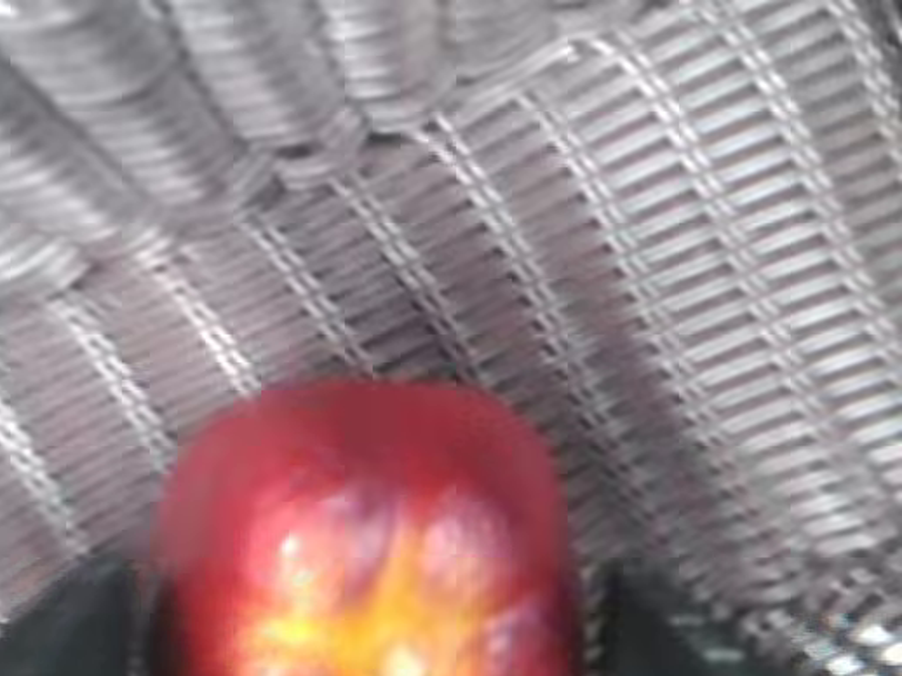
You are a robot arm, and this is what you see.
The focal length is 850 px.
Where in the image do you see an apple, and how far from the camera (in mm)?
(368, 608), 93 millimeters
